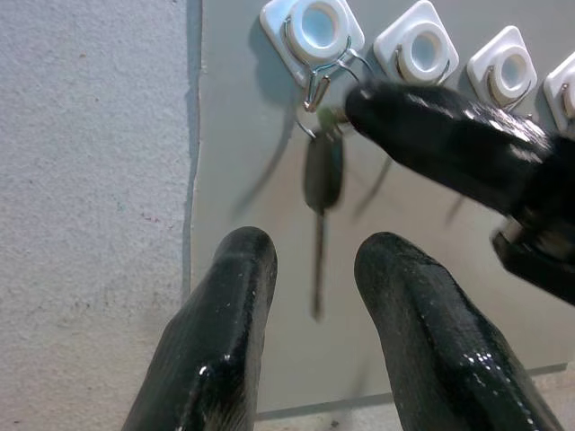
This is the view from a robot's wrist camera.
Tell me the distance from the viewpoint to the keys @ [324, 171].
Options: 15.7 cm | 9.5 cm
15.7 cm
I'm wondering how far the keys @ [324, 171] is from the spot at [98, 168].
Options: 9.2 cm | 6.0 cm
9.2 cm
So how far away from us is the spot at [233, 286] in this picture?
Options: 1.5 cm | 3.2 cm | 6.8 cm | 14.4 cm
6.8 cm
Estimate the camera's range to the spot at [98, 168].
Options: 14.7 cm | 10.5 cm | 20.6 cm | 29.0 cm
14.7 cm
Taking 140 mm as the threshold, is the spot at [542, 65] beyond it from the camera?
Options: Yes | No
Yes
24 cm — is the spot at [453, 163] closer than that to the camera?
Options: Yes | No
Yes
